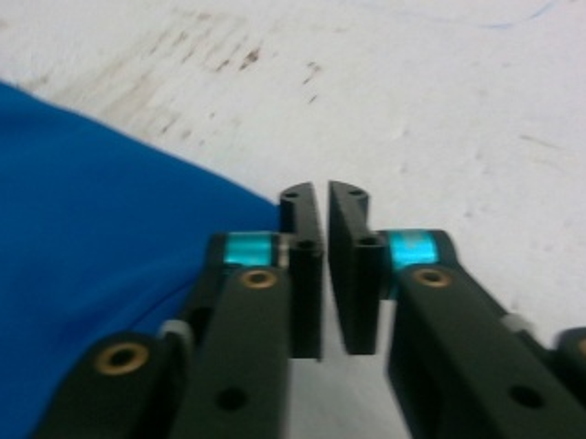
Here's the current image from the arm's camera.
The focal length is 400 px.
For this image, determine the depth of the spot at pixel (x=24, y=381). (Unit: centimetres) 10.0 centimetres.
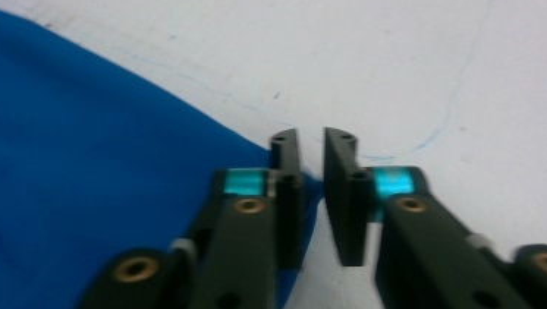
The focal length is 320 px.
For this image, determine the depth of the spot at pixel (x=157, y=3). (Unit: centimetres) 20.3 centimetres.
